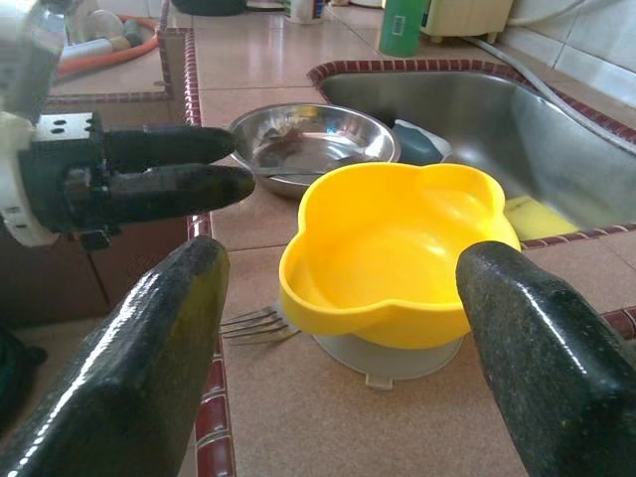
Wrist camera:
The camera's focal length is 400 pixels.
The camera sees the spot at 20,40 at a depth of 164mm.
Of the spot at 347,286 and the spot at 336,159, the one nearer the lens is the spot at 347,286.
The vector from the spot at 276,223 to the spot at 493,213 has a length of 147mm.
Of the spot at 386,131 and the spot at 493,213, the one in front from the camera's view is the spot at 493,213.
